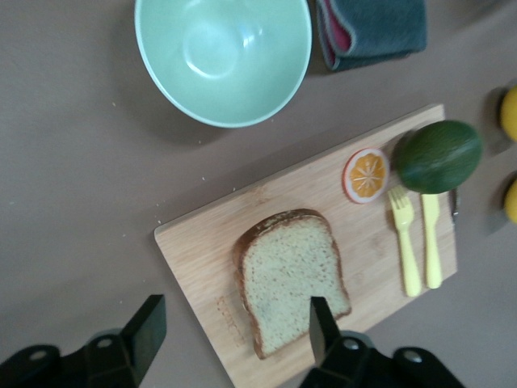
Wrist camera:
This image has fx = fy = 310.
Q: fingertips to the board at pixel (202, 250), forward component along the gripper's pointing direction only in m? A rough figure will do.
A: 0.12
Q: Along the tool's pointing axis, how far past the tip is the slice in m? A rough figure will do.
A: 0.15
Q: what sideways move puts the gripper in line with the slice in m? A rough figure will do.
A: 0.04 right
Q: So is the board left of the fingers, or right of them?
A: left
